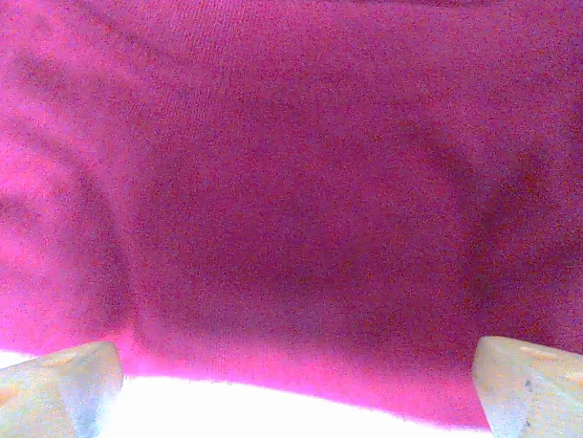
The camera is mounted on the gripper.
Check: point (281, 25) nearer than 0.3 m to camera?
yes
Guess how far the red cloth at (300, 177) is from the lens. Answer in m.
The red cloth at (300, 177) sits about 0.132 m away.
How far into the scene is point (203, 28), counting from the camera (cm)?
The depth is 13.8 cm.
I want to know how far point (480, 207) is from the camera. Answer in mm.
About 128 mm from the camera.
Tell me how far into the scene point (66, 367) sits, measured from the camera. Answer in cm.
7.6 cm from the camera.
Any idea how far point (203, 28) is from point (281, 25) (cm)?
That's roughly 2.9 cm.
